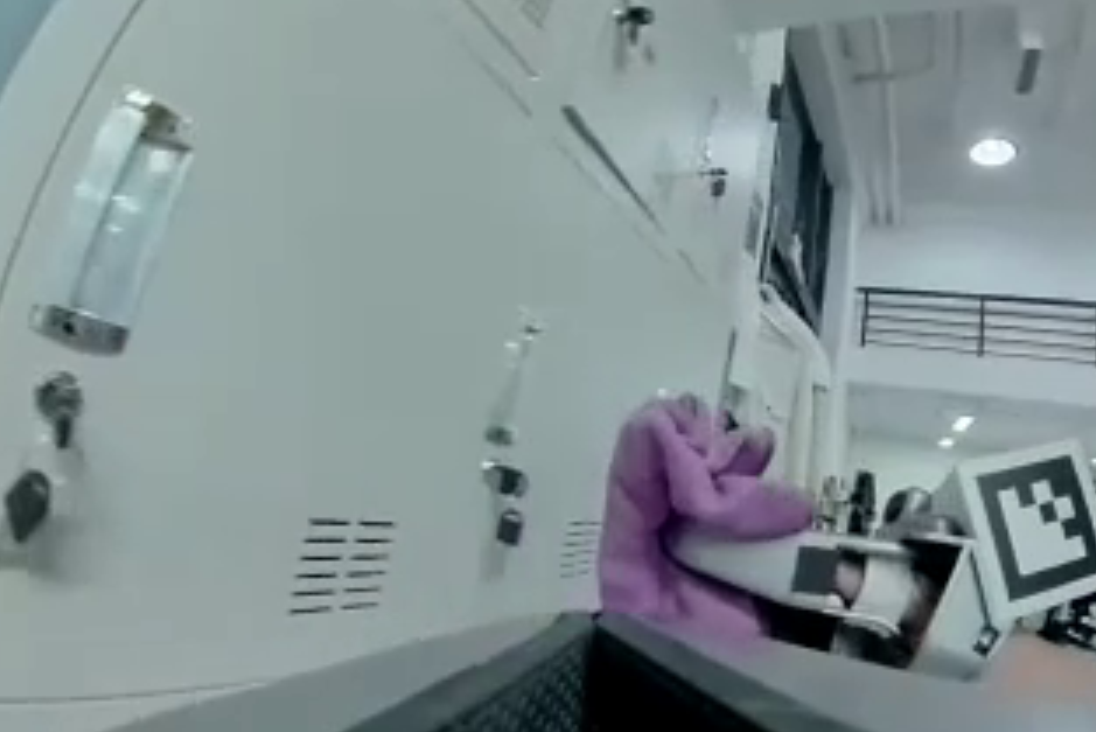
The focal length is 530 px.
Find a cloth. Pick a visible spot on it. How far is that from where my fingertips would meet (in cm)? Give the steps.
Where the fingertips would meet: at (628, 601), depth: about 11.0 cm
Cloth: at (684, 471), depth: about 20.7 cm
Forward = object depth - fingertip depth = 20.7 - 11.0 = 9.7 cm
Right of the fingertips: about 2.9 cm
Down from the fingertips: about -0.8 cm
Total distance = sqrt(forward^2 + right^2 + down^2) = sqrt(9.7^2 + 2.9^2 + (-0.8)^2) = 10.2 cm
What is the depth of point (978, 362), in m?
5.857
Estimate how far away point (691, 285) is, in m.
0.748
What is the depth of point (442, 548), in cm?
37.0
